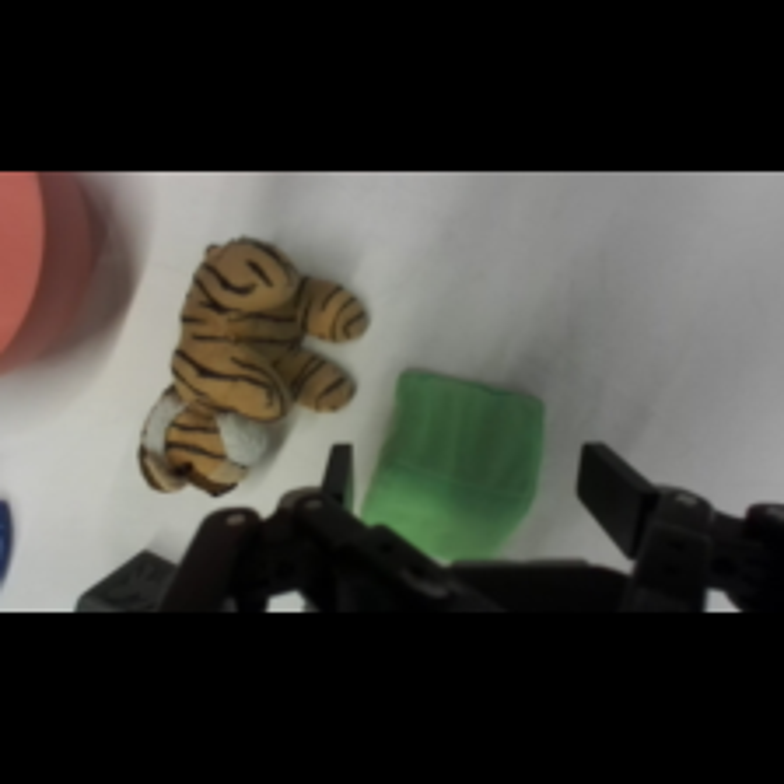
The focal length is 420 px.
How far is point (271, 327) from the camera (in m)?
0.210
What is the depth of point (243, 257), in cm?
17.4
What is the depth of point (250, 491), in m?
0.258
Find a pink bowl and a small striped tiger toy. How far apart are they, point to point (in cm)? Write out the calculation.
Pink bowl: at (47, 260), depth ~ 19.4 cm
Small striped tiger toy: at (239, 362), depth ~ 18.8 cm
Gap across the image ~ 10.2 cm
Depth gap = 19.4 - 18.8 = 0.6 cm
Distance = sqrt(gap across the image**2 + depth gap**2) = sqrt(10.2**2 + 0.6**2) = 10.2 cm
